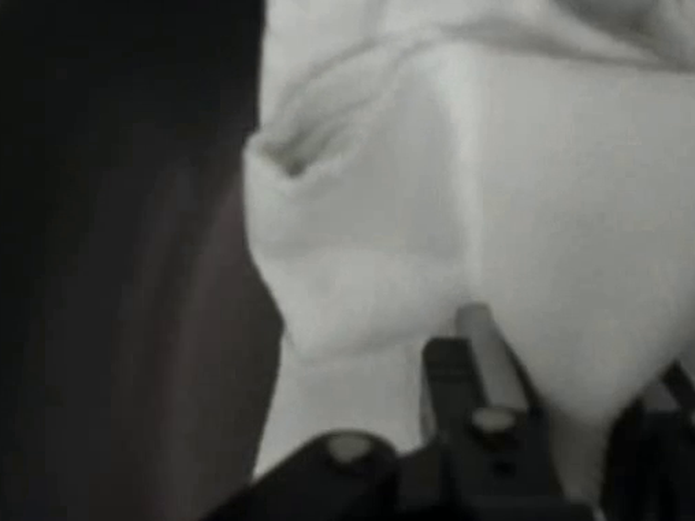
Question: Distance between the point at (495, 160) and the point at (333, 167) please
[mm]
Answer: Best guess: 26mm.

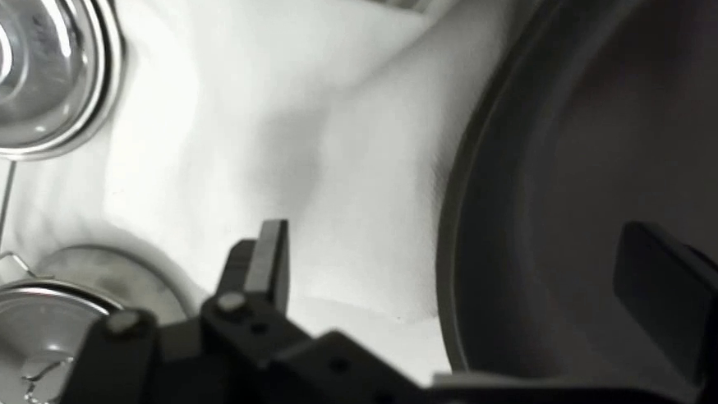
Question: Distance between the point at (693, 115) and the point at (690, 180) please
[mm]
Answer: Best guess: 27mm.

